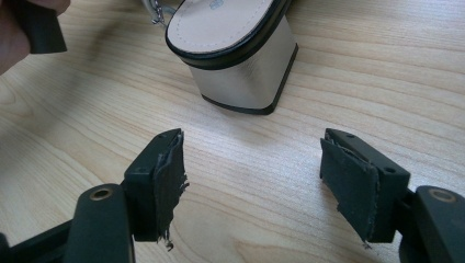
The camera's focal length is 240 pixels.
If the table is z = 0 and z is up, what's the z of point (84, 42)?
0.0 cm.
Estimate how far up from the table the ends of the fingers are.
1.8 cm.
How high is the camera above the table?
11.9 cm.
